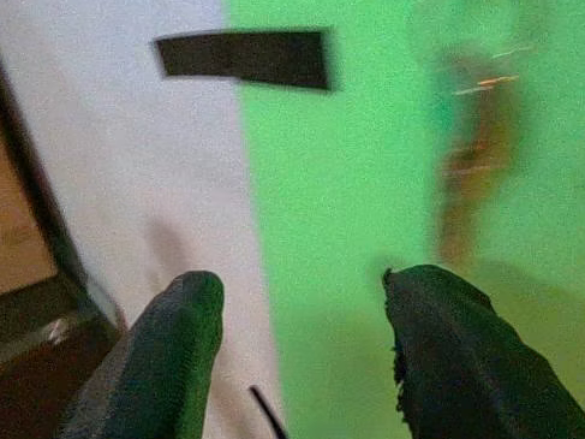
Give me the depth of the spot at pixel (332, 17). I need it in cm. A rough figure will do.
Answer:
12 centimeters
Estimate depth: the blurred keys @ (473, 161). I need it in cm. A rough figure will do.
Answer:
10 centimeters
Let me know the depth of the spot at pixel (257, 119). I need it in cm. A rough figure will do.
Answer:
17 centimeters
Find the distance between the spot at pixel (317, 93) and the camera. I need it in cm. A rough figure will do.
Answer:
14 centimeters
